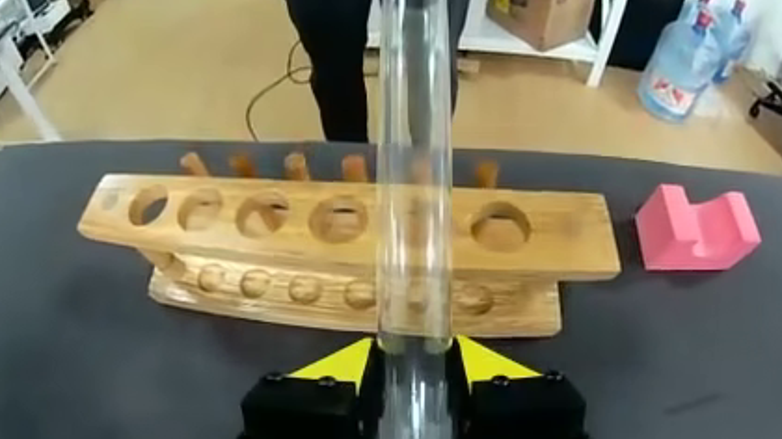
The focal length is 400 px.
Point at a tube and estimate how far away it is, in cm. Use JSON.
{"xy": [412, 73], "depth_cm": 11.6}
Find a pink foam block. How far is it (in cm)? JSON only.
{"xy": [686, 235], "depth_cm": 19.4}
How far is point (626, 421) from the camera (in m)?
0.17
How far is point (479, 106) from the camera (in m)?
1.41
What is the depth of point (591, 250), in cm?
13.4
